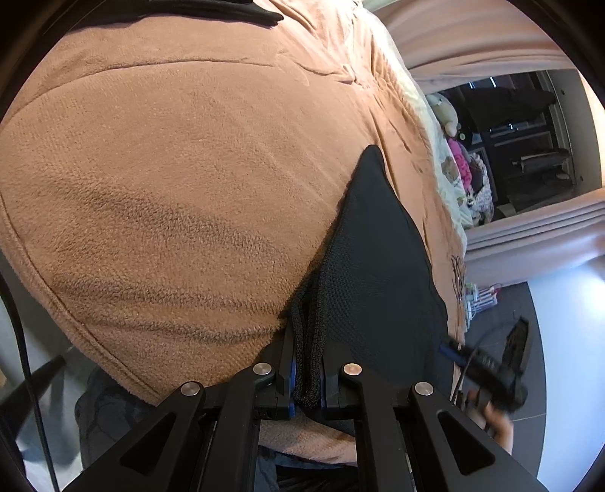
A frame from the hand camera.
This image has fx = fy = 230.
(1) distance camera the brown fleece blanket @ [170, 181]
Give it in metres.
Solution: 0.080 metres
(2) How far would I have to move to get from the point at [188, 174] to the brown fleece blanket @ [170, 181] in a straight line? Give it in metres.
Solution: 0.011 metres
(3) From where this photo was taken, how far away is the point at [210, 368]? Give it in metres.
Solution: 0.080 metres
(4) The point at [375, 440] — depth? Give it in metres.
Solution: 0.045 metres
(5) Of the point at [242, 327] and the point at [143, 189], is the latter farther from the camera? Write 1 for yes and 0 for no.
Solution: 0
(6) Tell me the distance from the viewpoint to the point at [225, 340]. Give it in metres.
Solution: 0.087 metres
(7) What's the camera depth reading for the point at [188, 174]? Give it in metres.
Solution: 0.088 metres
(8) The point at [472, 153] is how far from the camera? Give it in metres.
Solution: 1.461 metres
